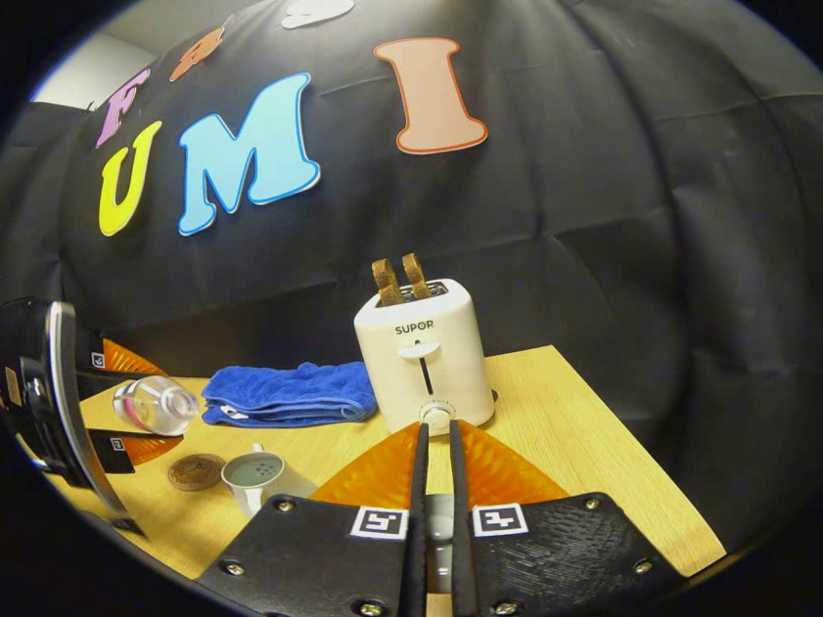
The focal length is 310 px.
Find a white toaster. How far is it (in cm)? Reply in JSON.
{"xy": [418, 335], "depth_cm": 27.7}
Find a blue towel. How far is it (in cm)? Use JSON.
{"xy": [304, 396], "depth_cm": 37.7}
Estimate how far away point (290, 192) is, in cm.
47.0
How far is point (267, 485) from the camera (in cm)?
14.8
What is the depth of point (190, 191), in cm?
46.9
